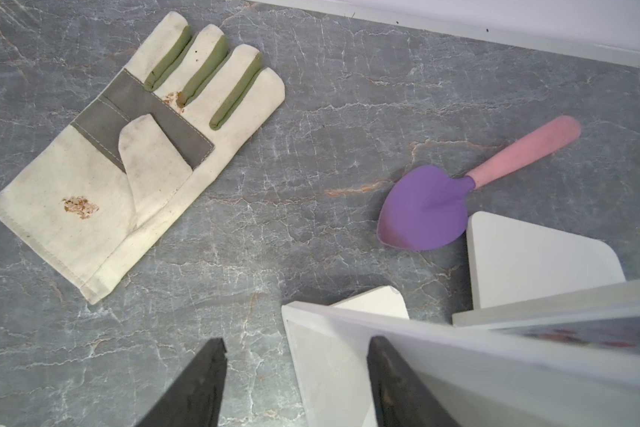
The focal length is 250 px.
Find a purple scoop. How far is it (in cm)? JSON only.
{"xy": [423, 214], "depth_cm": 23.6}
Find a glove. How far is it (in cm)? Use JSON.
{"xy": [95, 200], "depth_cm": 22.5}
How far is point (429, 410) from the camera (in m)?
0.061
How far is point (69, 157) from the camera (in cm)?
23.0
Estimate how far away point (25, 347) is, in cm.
20.5
